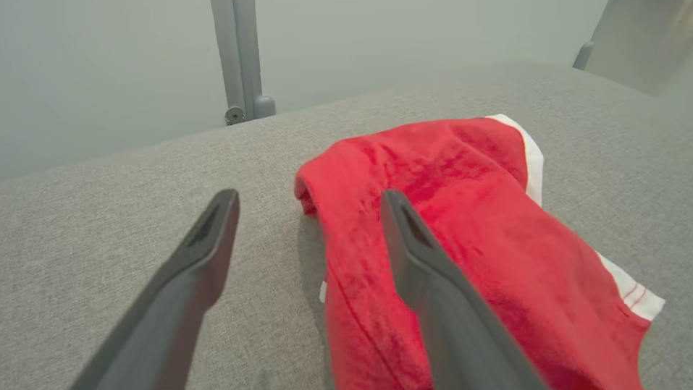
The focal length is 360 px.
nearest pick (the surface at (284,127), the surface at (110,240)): the surface at (110,240)
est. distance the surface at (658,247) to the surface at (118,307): 0.34 meters
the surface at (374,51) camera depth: 0.69 meters
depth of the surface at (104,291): 0.18 meters
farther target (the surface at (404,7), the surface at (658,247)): the surface at (404,7)
